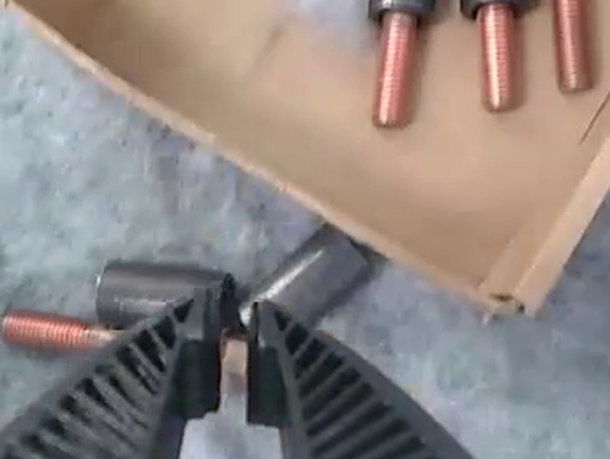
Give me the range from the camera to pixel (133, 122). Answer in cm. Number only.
22.9
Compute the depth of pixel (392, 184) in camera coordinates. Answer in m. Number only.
0.211
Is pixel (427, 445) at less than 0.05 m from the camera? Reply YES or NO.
NO
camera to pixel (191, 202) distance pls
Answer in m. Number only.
0.221
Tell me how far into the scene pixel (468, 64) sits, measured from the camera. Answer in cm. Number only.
21.6
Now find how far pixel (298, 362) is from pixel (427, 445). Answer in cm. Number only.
2.7
